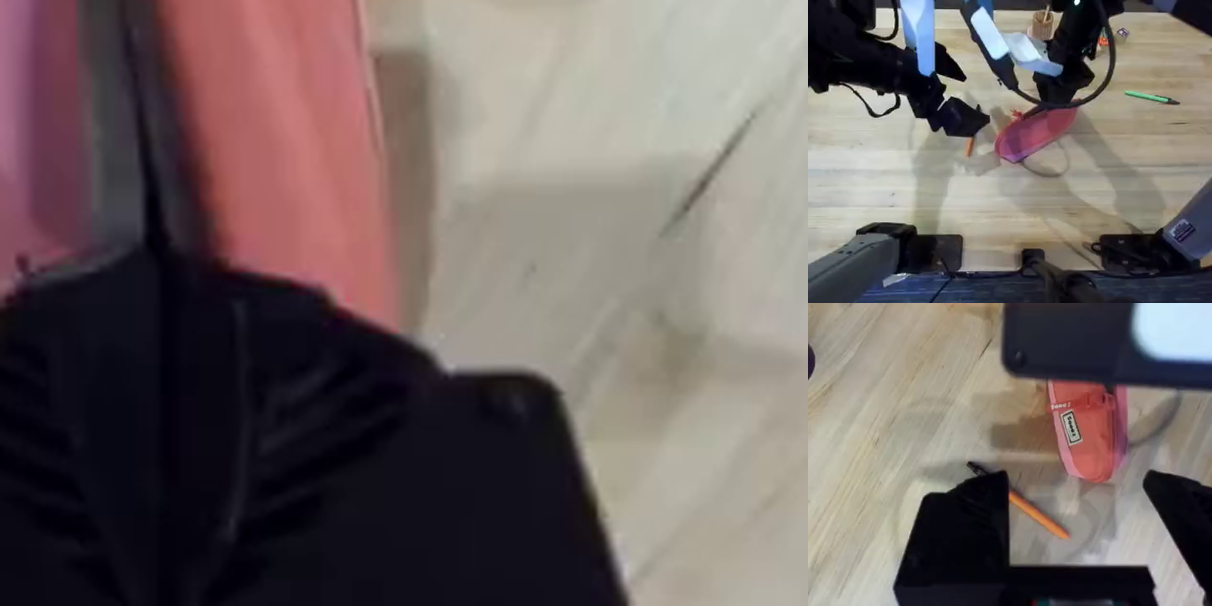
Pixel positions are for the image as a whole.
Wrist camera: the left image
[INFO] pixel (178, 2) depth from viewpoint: 197 millimetres
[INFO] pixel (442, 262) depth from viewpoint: 321 millimetres
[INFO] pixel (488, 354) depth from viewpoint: 335 millimetres
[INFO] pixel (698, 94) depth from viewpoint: 308 millimetres
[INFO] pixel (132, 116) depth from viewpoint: 199 millimetres
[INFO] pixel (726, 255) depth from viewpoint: 329 millimetres
